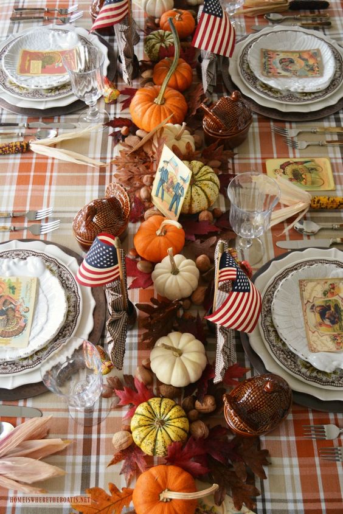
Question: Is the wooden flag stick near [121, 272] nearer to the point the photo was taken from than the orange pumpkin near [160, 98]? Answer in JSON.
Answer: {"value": true}

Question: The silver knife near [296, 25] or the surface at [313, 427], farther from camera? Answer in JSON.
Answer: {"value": "silver knife near [296, 25]"}

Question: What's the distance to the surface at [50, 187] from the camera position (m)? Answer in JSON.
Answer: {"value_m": 1.650}

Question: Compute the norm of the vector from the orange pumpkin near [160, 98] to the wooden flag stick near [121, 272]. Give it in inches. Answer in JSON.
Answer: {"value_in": 19.6}

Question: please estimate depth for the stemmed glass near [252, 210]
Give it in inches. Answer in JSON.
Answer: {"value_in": 60.3}

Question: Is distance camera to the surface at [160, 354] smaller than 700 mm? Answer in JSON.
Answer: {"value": false}

